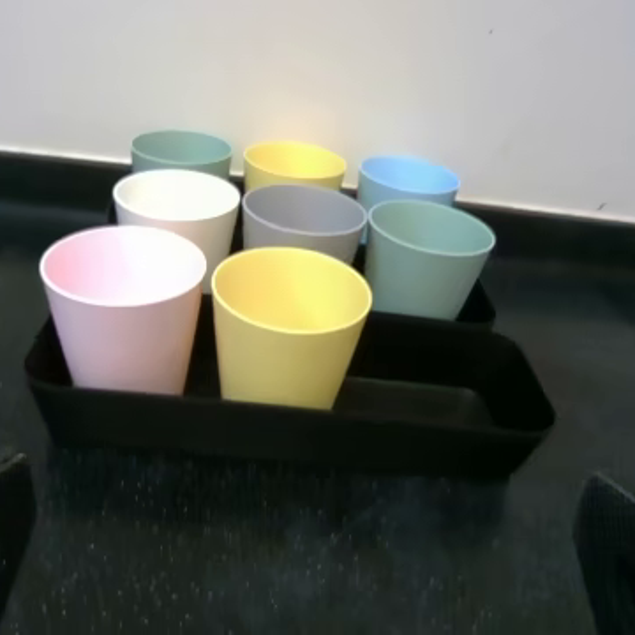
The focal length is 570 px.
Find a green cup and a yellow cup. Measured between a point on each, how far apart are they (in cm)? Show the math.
Green cup: pixel (434, 288), depth ≈ 34.6 cm
Yellow cup: pixel (293, 298), depth ≈ 31.5 cm
Gap in the image plane ≈ 8.7 cm
Depth gap = 34.6 − 31.5 = 3.1 cm
Total distance = √(gap in the image plane² + depth gap²) = √(8.7² + 3.1²) = 9.2 cm
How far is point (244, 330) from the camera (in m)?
0.255
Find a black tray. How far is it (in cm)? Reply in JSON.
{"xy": [457, 367], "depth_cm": 35.7}
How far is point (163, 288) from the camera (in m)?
0.304
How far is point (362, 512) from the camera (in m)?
0.282
